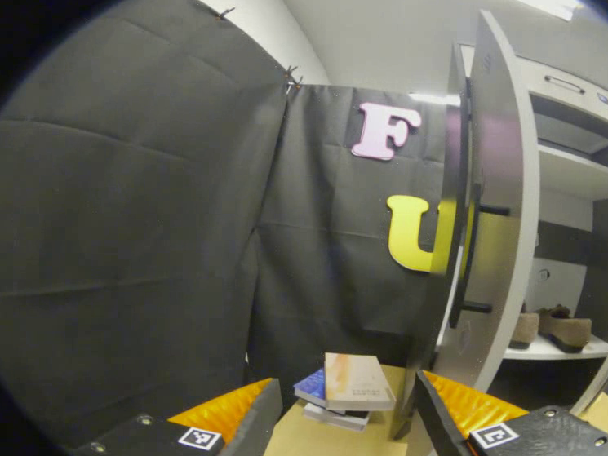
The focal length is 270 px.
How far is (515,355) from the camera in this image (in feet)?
0.982

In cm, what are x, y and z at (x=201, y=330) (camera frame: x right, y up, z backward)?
(-36.6, -38.6, -78.4)

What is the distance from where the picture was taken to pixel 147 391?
0.540m

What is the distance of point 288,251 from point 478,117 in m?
0.869

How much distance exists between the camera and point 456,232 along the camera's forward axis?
393mm

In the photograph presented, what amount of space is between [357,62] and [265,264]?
265.7 cm

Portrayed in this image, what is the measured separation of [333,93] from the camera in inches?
48.34

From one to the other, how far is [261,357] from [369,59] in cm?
307.4

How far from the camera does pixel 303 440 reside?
433mm

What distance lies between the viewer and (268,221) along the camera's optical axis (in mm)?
1088

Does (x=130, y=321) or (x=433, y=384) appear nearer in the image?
(x=433, y=384)

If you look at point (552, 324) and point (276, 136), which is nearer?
point (552, 324)

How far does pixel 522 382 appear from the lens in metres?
0.386

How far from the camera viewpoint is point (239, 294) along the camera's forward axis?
0.970m

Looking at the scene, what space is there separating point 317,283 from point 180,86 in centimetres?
100.8

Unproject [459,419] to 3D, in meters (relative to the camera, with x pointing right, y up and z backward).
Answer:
(0.061, -0.089, -0.064)

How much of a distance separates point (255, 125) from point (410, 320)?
1156mm

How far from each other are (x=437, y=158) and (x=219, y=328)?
122.6 centimetres

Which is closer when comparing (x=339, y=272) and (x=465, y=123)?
(x=465, y=123)

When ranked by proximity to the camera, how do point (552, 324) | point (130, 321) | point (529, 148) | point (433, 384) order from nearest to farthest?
point (433, 384) → point (529, 148) → point (552, 324) → point (130, 321)

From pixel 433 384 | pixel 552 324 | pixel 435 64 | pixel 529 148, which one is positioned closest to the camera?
pixel 433 384

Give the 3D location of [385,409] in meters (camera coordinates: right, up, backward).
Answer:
(0.202, -0.554, -0.514)

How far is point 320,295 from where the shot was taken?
1028 mm
